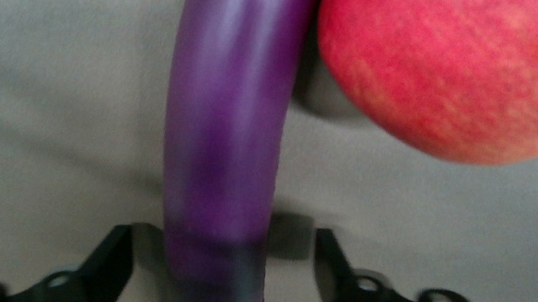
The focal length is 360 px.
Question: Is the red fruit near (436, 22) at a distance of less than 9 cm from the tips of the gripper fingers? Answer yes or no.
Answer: No

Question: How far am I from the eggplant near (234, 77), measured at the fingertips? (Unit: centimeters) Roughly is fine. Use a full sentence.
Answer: The gap from the gripper tips to the eggplant near (234, 77) is around 10 cm.

